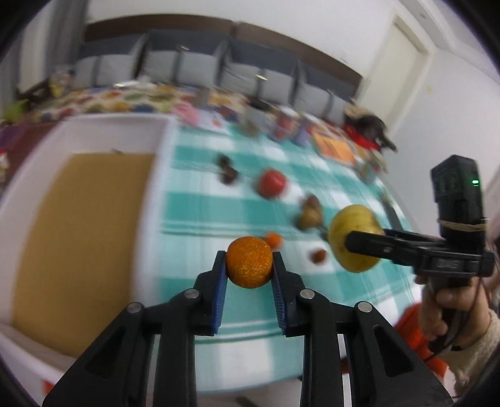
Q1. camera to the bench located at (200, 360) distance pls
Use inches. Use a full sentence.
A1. Judging by eye, the bench is 7.5 inches from the camera.

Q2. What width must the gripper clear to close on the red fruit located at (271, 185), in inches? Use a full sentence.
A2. In reality, the red fruit located at (271, 185) is 2.4 inches wide.

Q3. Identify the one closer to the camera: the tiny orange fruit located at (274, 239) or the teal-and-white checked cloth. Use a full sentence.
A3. The tiny orange fruit located at (274, 239) and the teal-and-white checked cloth differ in depth, and the closer of them is the tiny orange fruit.

